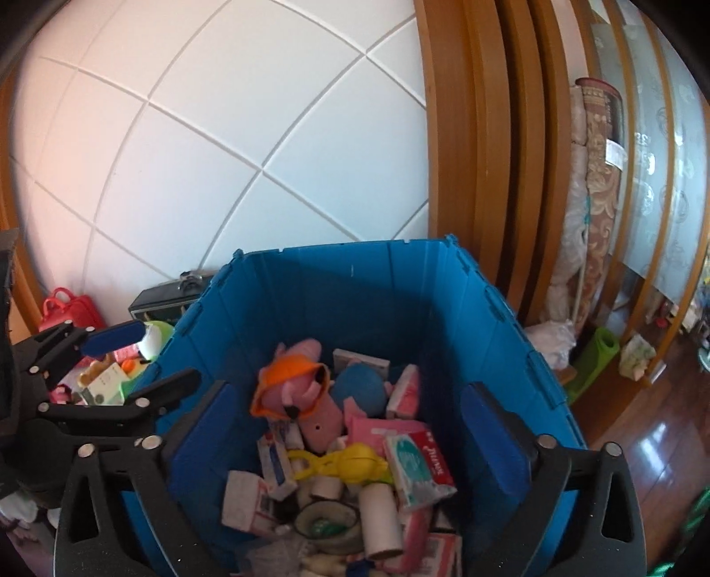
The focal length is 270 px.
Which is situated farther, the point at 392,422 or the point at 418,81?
the point at 418,81

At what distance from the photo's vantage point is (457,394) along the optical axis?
13.96 inches

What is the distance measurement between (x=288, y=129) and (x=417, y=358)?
23.69 inches

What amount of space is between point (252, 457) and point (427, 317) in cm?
40.2

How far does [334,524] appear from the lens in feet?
0.871

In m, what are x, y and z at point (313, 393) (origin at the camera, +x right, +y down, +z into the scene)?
(-0.050, 0.126, 0.365)

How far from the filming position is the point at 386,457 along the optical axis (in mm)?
311

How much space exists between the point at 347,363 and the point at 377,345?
0.238 ft

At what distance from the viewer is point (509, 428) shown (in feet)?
0.236

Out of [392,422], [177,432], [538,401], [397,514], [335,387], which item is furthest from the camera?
[335,387]

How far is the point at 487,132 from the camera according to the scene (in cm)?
49.0

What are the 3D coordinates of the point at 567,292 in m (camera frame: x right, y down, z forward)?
(0.801, -0.037, 0.776)

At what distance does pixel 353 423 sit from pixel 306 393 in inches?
3.01

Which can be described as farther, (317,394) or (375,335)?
(375,335)

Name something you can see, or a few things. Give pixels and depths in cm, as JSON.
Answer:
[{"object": "pink pig plush", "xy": [310, 399], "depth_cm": 36.1}, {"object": "blue crate", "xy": [443, 302], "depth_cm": 43.9}]

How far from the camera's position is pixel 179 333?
0.272 meters

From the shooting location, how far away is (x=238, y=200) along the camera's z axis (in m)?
0.621

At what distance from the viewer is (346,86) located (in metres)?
0.513
